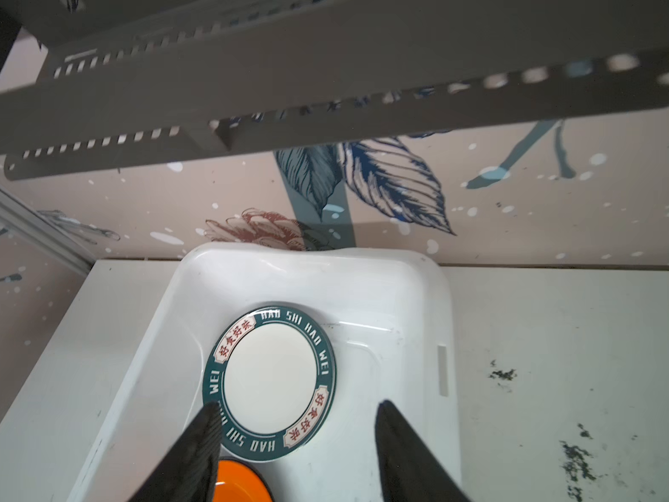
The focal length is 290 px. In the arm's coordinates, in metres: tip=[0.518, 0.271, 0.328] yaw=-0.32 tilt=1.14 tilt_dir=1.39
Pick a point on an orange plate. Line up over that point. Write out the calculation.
Orange plate: at (241, 492)
Going straight down, the gripper lands at: (371, 464)
Gap right in the picture ≈ -0.148 m
Gap up in the picture ≈ -0.023 m
Picture right, in the arm's axes = (cos(yaw), sin(yaw)) = (cos(-0.32), sin(-0.32)) = (0.949, -0.315)
Picture up, in the arm's axes = (-sin(yaw), cos(yaw)) = (0.315, 0.949)
Move = gap right × picture right + gap up × picture up = -0.148 × (0.949, -0.315) + (-0.023) × (0.315, 0.949) = (-0.148, 0.025) m
Target = tip + move = (0.518, 0.271) + (-0.148, 0.025) = (0.370, 0.296) m
Length of the move = √((-0.148)² + 0.025²) = 0.150 m
Already lined up (within 0.02 m)? 0.150 ≥ 0.02, so no
